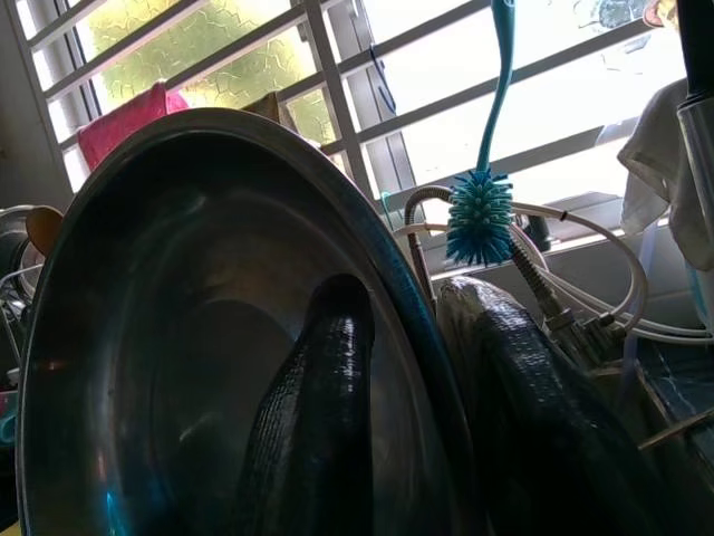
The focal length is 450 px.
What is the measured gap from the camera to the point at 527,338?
7.1 cm

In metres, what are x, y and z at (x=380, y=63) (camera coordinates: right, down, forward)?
(0.035, -0.309, 0.677)

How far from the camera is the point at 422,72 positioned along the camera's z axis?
0.64m

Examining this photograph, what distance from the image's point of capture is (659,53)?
51.5 cm

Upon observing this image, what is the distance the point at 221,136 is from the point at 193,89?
838 mm

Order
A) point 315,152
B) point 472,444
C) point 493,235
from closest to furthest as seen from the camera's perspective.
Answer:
1. point 472,444
2. point 315,152
3. point 493,235

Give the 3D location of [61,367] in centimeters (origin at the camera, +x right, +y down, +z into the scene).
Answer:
(-12.5, 4.3, 18.7)

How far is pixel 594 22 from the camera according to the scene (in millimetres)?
557

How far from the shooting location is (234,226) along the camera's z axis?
149 mm

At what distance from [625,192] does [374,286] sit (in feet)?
1.70

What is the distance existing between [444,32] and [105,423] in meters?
0.64

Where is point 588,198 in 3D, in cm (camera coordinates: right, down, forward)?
(29.1, -8.6, 56.2)

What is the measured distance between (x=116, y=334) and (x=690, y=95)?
37.5 centimetres

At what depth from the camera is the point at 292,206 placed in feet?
0.42

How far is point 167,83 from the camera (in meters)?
0.85

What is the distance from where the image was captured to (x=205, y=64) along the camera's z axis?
0.82m

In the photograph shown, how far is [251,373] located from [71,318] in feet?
0.29

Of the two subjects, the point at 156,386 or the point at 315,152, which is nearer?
the point at 315,152

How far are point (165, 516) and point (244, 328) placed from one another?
0.09m

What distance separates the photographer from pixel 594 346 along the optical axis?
39.1 cm

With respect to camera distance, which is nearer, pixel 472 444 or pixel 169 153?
pixel 472 444

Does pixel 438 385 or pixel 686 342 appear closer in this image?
pixel 438 385

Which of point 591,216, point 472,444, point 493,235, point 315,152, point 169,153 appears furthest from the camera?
point 591,216
